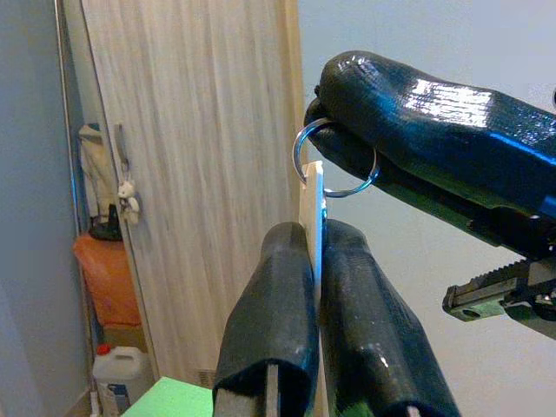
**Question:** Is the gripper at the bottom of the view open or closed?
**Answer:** Its two black fingers are closed together on a thin, flat item.

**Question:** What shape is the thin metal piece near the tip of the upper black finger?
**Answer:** A round ring

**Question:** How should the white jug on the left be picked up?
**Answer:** Grip it by its handle and keep it upright in case there is liquid inside.

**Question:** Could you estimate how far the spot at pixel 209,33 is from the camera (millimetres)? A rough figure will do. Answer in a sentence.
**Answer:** The image puts the spot at pixel 209,33 at a depth of 715mm.

